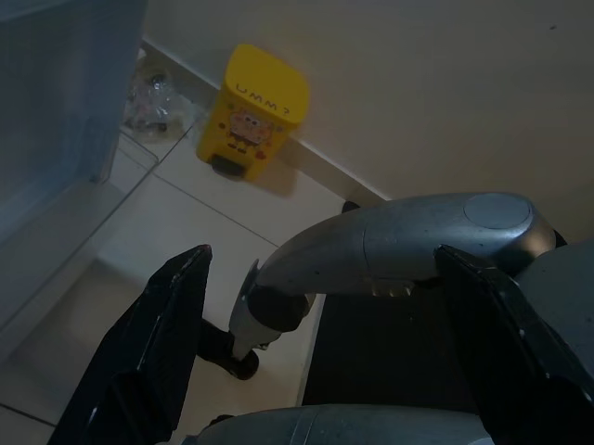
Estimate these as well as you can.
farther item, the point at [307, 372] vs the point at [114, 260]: The point at [307, 372]
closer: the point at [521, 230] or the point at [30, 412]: The point at [521, 230]
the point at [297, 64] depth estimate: 103.6cm
